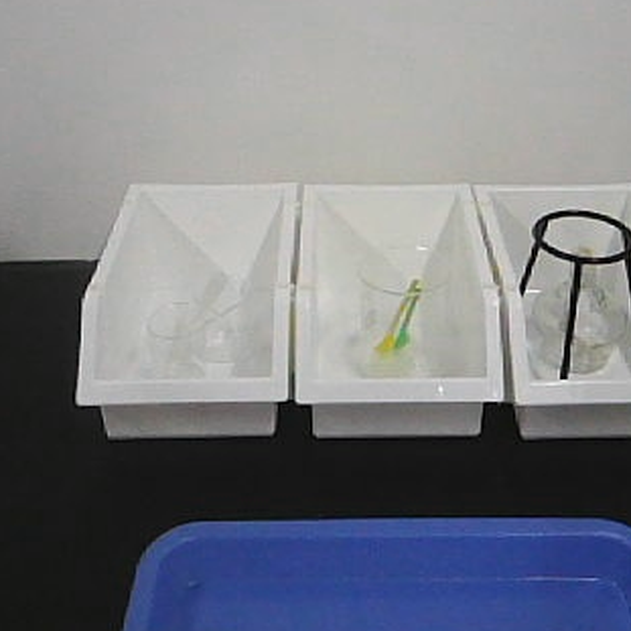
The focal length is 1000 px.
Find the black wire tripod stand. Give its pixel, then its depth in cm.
(563, 214), 91.4 cm
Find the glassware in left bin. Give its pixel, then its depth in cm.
(183, 337), 87.5 cm
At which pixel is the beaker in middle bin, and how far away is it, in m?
(392, 295), 0.936 m
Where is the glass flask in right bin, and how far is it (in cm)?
(599, 341), 85.8 cm
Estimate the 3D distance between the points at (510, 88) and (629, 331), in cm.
24.9
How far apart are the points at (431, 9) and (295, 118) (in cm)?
16.7
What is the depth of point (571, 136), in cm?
96.6
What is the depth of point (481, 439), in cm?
77.0
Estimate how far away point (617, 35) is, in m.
0.923
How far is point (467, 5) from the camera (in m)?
0.912
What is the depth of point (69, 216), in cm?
99.2
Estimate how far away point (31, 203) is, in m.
0.988
